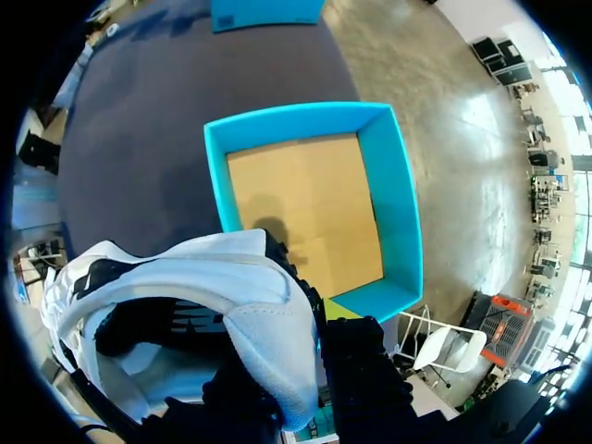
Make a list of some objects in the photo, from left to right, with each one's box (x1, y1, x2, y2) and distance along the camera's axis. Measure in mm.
- blue open box: [204, 102, 423, 322], 341 mm
- white folding chair: [396, 306, 487, 373], 1100 mm

